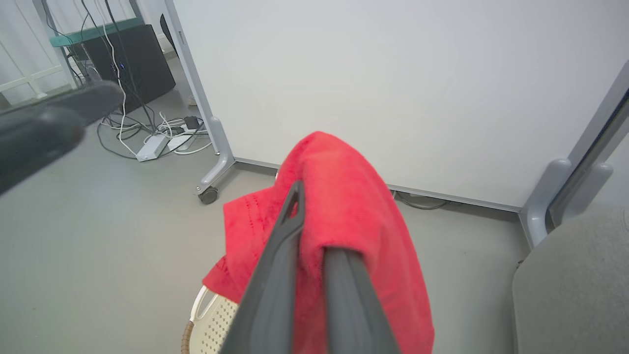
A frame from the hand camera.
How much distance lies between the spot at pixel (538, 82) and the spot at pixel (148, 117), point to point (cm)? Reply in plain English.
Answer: The 3D distance between the spot at pixel (538, 82) and the spot at pixel (148, 117) comes to 177.2 cm.
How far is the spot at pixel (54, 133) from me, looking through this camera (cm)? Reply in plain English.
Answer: The depth of the spot at pixel (54, 133) is 7.6 cm.
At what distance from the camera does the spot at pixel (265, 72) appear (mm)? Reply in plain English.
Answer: Along the camera's viewing axis, the spot at pixel (265, 72) is 637 mm out.
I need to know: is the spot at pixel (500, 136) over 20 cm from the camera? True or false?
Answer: True
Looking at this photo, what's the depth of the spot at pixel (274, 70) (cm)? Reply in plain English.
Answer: The spot at pixel (274, 70) lies at roughly 62.3 cm from the camera.
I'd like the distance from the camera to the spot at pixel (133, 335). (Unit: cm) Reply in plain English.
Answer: In this image, the depth of the spot at pixel (133, 335) is roughly 52.2 cm.
